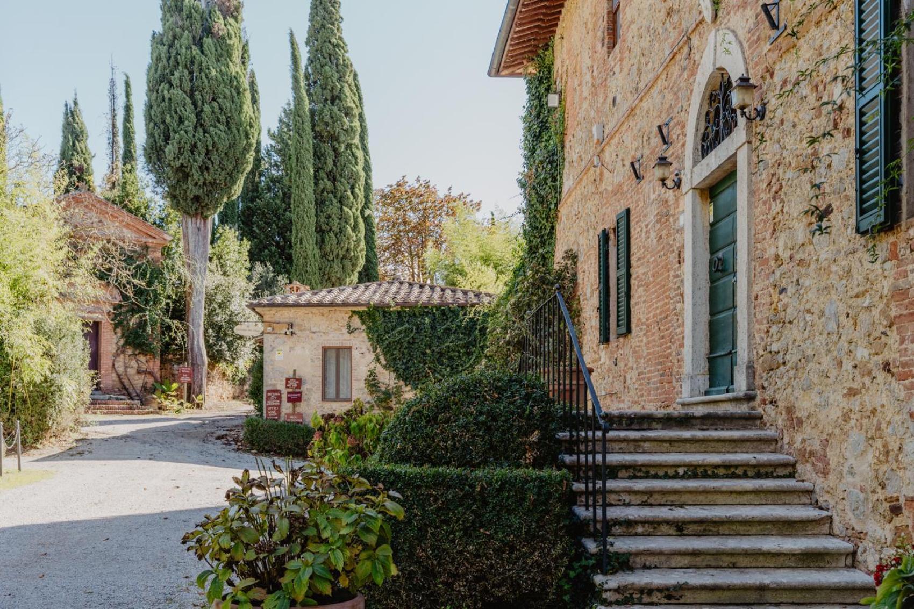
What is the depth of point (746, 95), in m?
5.578
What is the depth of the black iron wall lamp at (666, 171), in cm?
746.9
